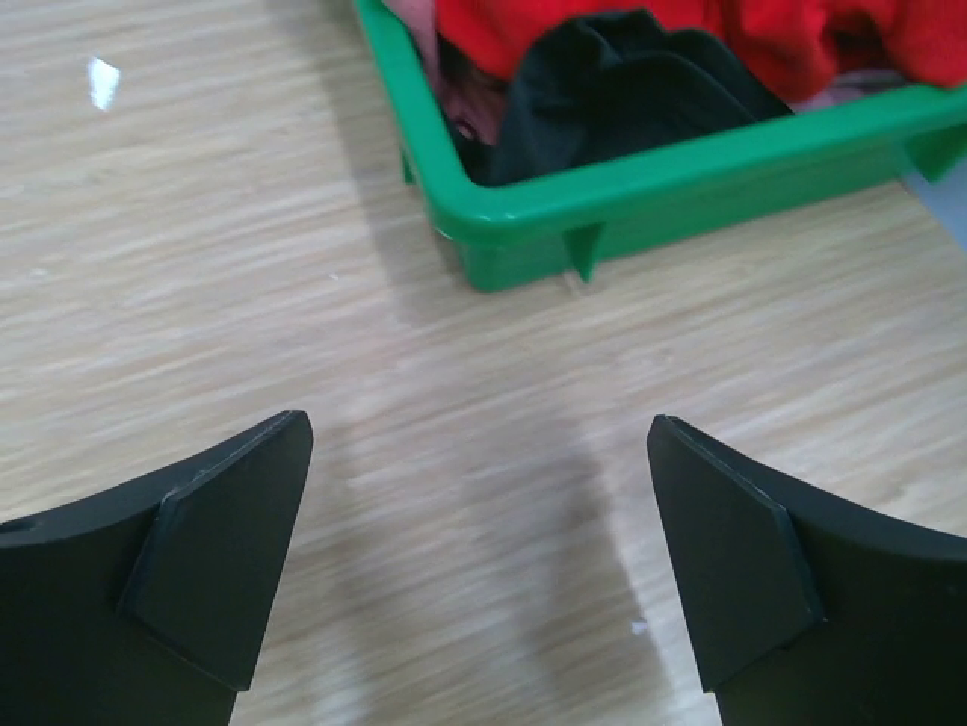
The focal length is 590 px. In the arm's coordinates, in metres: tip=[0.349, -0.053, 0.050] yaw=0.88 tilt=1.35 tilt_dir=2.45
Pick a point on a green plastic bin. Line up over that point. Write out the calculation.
Green plastic bin: at (522, 233)
Spot straight below the gripper: (473, 477)
Gap right in the picture ≈ 0.011 m
Gap up in the picture ≈ 0.048 m
Picture right, in the arm's axes = (cos(yaw), sin(yaw)) = (cos(0.88), sin(0.88)) = (0.637, 0.771)
Picture up, in the arm's axes = (-sin(yaw), cos(yaw)) = (-0.771, 0.637)
Move = gap right × picture right + gap up × picture up = 0.011 × (0.637, 0.771) + 0.048 × (-0.771, 0.637) = (-0.030, 0.039) m
Goal = tip + move = (0.349, -0.053) + (-0.030, 0.039) = (0.319, -0.014) m
Distance to move = √((-0.030)² + 0.039²) = 0.049 m
Lined up already (within 0.02 m)? 0.049 ≥ 0.02, so no
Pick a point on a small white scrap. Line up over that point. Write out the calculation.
Small white scrap: at (101, 74)
Spot straight below the gripper: (473, 477)
Gap right in the picture ≈ -0.164 m
Gap up in the picture ≈ 0.170 m
Picture right, in the arm's axes = (cos(yaw), sin(yaw)) = (cos(0.88), sin(0.88)) = (0.637, 0.771)
Picture up, in the arm's axes = (-sin(yaw), cos(yaw)) = (-0.771, 0.637)
Move = gap right × picture right + gap up × picture up = -0.164 × (0.637, 0.771) + 0.170 × (-0.771, 0.637) = (-0.236, -0.018) m
Goal = tip + move = (0.349, -0.053) + (-0.236, -0.018) = (0.113, -0.071) m
Distance to move = √((-0.236)² + (-0.018)²) = 0.237 m
Lined up already (within 0.02 m)? 0.237 ≥ 0.02, so no
